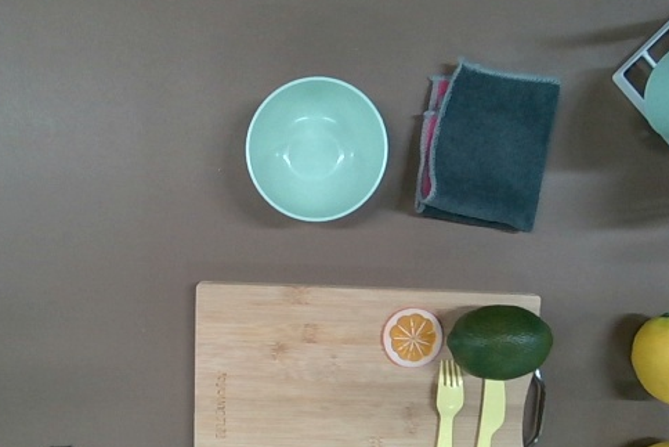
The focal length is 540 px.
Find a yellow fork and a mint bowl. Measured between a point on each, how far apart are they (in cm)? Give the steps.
Yellow fork: pixel (449, 397), depth ≈ 51.4 cm
Mint bowl: pixel (317, 146), depth ≈ 49.1 cm
Gap across the image ≈ 27.0 cm
Depth gap = 51.4 - 49.1 = 2.3 cm
Straight-line distance = √(gap across the image² + depth gap²) = √(27.0² + 2.3²) = 27.1 cm
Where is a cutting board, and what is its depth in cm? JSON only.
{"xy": [304, 406], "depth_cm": 52.6}
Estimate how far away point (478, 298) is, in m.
0.511
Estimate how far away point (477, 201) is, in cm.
48.0
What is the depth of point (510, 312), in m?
0.465
